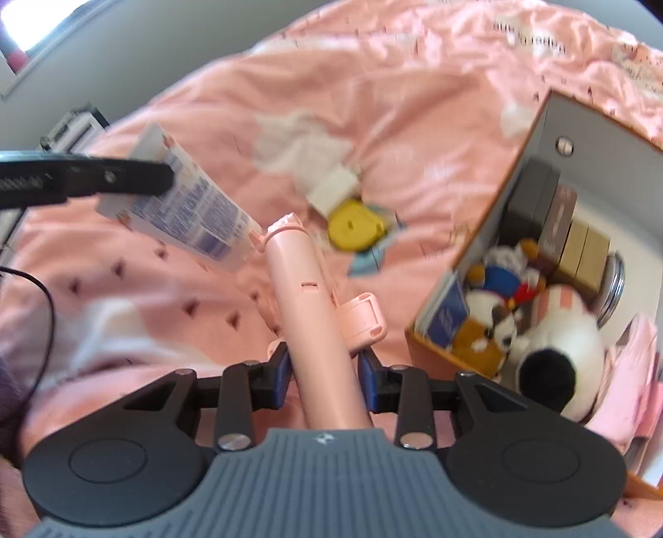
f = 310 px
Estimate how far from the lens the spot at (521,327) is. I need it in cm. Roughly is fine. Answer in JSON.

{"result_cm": 21}

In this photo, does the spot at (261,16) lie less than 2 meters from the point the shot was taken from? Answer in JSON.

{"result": true}

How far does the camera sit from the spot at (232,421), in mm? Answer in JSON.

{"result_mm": 63}

